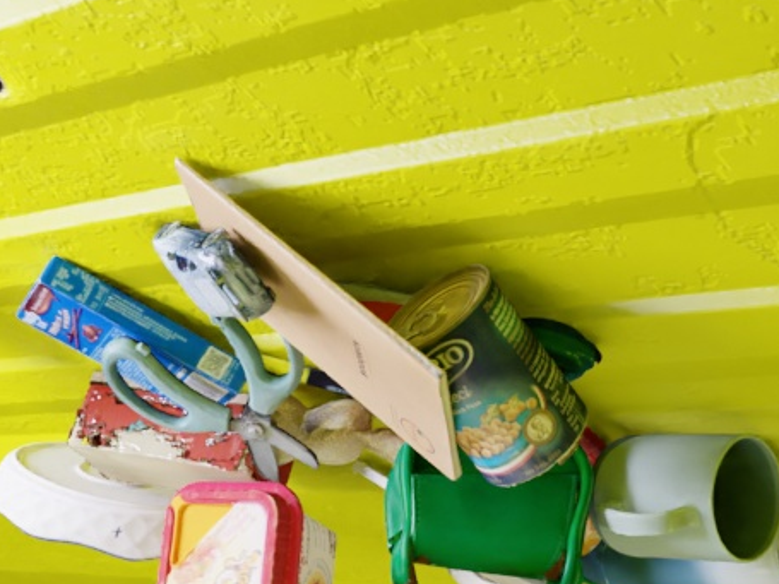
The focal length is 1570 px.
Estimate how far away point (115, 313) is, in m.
1.100
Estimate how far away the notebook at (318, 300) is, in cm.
91.7
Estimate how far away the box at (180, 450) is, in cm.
123.9
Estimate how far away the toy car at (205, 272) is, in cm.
93.6
